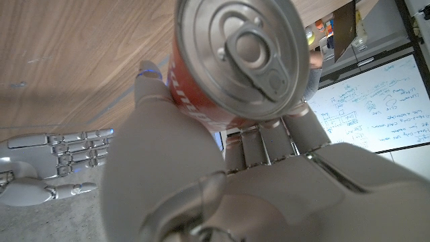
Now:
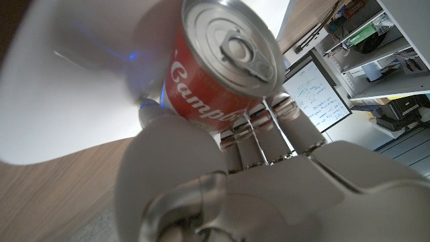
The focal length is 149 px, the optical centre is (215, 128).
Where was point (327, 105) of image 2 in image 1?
[411, 120]
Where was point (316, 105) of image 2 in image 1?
[394, 114]
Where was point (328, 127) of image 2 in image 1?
[399, 148]
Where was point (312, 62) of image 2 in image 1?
[411, 56]
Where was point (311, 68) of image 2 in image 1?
[406, 64]
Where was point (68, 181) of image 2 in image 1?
out of view
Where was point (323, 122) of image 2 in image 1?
[395, 139]
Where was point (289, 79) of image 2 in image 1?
[365, 72]
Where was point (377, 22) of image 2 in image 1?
out of view
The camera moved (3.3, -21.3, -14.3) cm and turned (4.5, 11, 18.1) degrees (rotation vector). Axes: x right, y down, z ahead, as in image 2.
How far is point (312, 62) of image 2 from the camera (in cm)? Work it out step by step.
Match in image 1: (411, 56)
Lens distortion: small, but non-square pixels can throw off triangulation
Estimated depth ≈ 188.8 cm
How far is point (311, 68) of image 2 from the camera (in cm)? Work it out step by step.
Match in image 1: (406, 64)
Lens distortion: small, but non-square pixels can throw off triangulation
Estimated depth ≈ 190.1 cm
